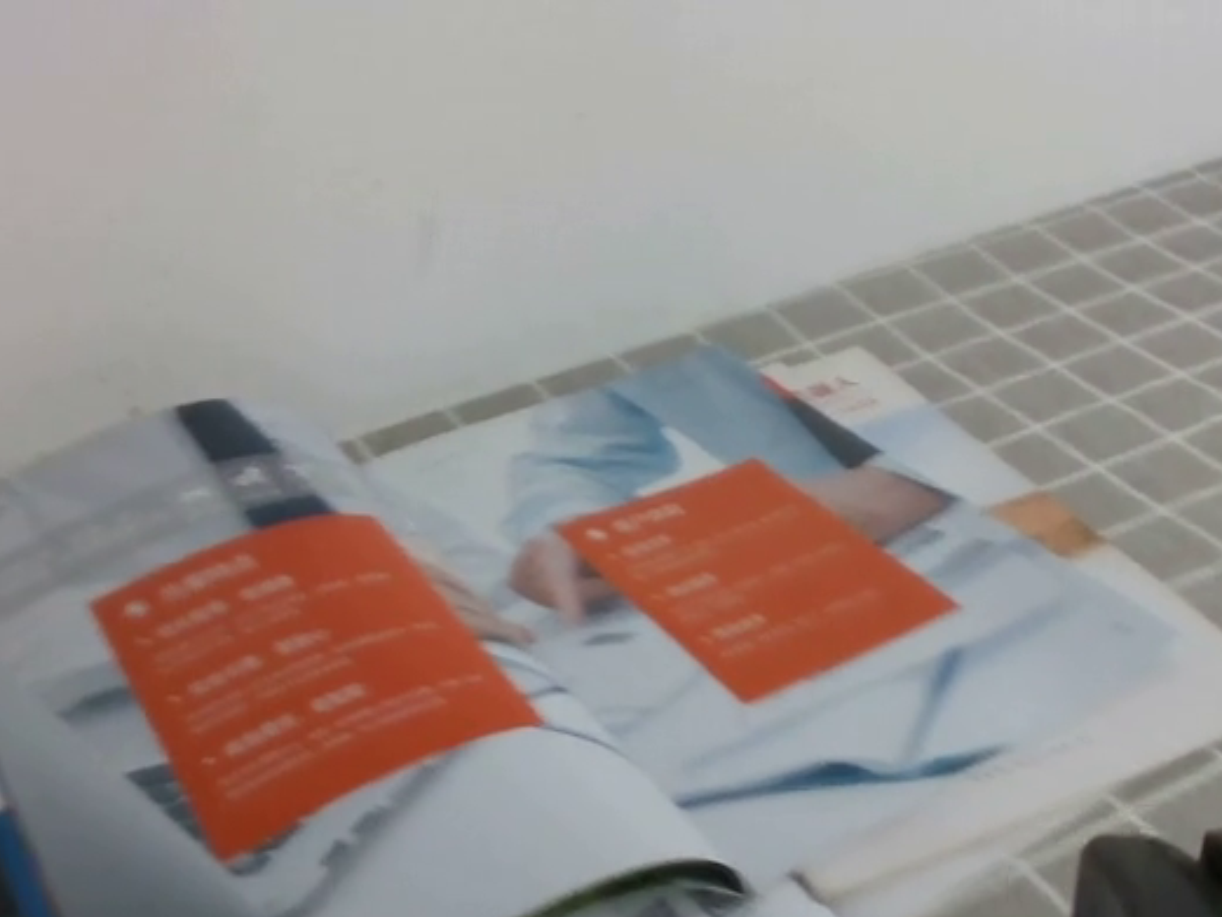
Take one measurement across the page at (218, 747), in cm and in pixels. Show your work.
Actual span ≈ 16.5 cm
Edge pixels: (27, 834), (504, 619)
Apparent span = √((504 − 27)² + (834 − 619)²) = 523 px
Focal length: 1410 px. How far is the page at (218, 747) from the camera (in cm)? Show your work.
Distance = focal length × actual span / apparent span = 1410 × 16.5 / 523 = 44.5 cm
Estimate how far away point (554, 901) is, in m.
0.400
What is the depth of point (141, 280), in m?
0.559
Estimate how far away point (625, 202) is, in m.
0.654
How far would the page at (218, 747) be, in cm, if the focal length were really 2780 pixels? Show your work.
Distance = focal length × actual span / apparent span = 2780 × 16.5 / 523 = 87.7 cm
